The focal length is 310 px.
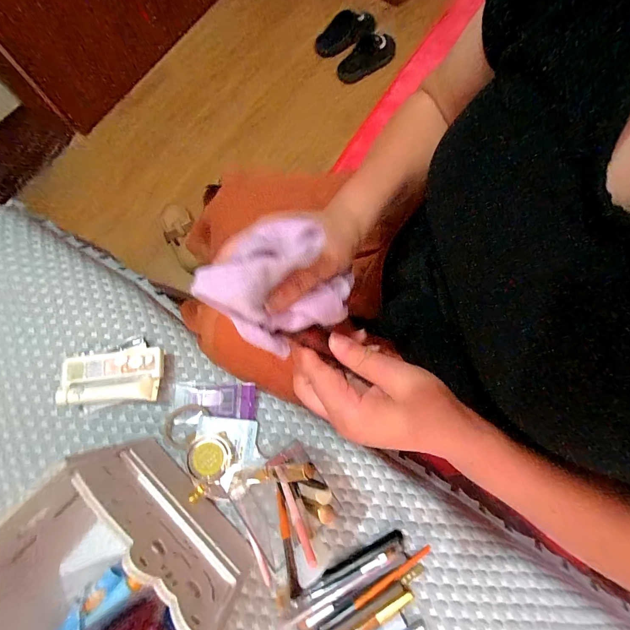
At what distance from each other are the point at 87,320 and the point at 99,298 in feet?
0.107

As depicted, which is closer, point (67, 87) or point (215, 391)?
point (215, 391)

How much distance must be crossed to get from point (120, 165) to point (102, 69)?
0.913 feet

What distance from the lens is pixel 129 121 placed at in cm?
100.0

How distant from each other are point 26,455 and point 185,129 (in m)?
1.069

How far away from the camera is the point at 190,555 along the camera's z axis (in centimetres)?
27.2

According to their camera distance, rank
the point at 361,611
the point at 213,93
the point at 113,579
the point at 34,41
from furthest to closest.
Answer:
the point at 213,93
the point at 34,41
the point at 361,611
the point at 113,579

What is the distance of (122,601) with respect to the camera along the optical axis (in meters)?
0.250

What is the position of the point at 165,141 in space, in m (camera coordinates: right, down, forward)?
(-0.512, -0.595, 1.056)

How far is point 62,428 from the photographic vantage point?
0.367m

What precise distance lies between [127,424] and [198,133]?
106.7 cm

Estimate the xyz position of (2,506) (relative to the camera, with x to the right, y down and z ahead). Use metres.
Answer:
(-0.345, 0.211, 0.339)

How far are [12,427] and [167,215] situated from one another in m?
0.806

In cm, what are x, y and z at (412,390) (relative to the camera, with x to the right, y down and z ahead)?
(6.7, 5.2, 21.3)

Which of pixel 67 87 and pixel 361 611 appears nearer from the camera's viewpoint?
pixel 361 611

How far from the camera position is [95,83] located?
3.288ft

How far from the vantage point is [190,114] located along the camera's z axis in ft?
3.438

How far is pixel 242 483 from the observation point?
1.167ft

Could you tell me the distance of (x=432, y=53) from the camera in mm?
1132

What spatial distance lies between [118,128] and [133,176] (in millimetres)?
171

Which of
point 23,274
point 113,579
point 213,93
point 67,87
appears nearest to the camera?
point 113,579

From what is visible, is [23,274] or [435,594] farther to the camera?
[23,274]

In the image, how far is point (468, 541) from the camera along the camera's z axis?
1.159ft
